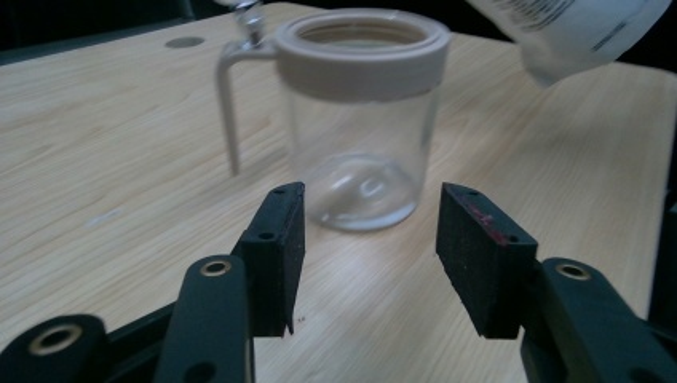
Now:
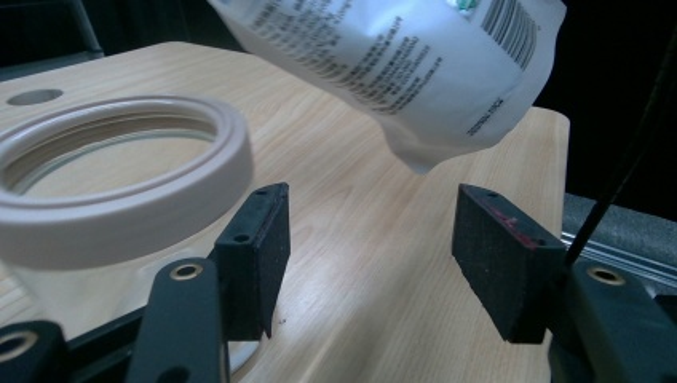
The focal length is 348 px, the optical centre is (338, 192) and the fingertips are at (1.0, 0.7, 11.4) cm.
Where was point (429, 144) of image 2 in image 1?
[558, 59]
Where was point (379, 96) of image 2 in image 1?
[534, 14]
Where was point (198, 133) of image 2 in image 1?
[399, 43]
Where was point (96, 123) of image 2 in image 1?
[330, 28]
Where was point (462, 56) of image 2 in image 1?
out of view
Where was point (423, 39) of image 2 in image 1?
out of view
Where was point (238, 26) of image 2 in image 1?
out of view
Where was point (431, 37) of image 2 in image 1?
out of view
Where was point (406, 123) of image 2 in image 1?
[546, 38]
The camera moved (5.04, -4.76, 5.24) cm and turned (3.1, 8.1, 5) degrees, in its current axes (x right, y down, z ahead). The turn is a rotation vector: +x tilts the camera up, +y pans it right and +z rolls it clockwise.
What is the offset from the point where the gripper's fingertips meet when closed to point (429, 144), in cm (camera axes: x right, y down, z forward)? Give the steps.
In image 1: (558, 59)
Lens distortion: small
Without the rotation = (558, 59) rotated by (-3.1, -8.1, -5) degrees = (481, 74)
Parallax in y = 74 − 144 = -70 px
Pixels from centre = 74 − 192 = -118 px
Depth = (focal length × move down − pixels from centre × move ahead) ÷ parallax = (348 × (-4.76) − (-118) × 5.24) ÷ (-70) = (-1656.48 − (-618.32)) ÷ (-70) = -1038.16 ÷ (-70) = 14.8 cm
Right of the camera = (x − centre x) × depth ÷ focal length = (429 − 338) × 14.8 ÷ 348 = 3.9 cm
Down from the camera = (y − centre y) × depth ÷ focal length = (144 − 192) × 14.8 ÷ 348 = -2.0 cm
Offset = (right, down, depth) − fingertips = (3.9, -2.0, 14.8) − (1.0, 0.7, 11.4) = (2.9, -2.7, 3.4) cm
Between the fingers? no
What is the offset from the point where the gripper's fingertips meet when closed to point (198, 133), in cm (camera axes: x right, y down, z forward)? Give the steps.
In image 1: (399, 43)
Lens distortion: small
Without the rotation = (399, 43) rotated by (-3.1, -8.1, -5) degrees = (337, 64)
Parallax in x = 337 − 198 = 139 px
Pixels from centre = 337 − 338 = -1 px
Depth = (focal length × move right − pixels from centre × move ahead) ÷ parallax = (348 × 5.04 − (-1) × 5.24) ÷ 139 = (1753.92 − (-5.24)) ÷ 139 = 1759.16 ÷ 139 = 12.7 cm
Right of the camera = (x − centre x) × depth ÷ focal length = (198 − 338) × 12.7 ÷ 348 = -5.1 cm
Down from the camera = (y − centre y) × depth ÷ focal length = (133 − 192) × 12.7 ÷ 348 = -2.2 cm
Offset = (right, down, depth) − fingertips = (-5.1, -2.2, 12.7) − (1.0, 0.7, 11.4) = (-6.1, -2.9, 1.3) cm
Between the fingers? no
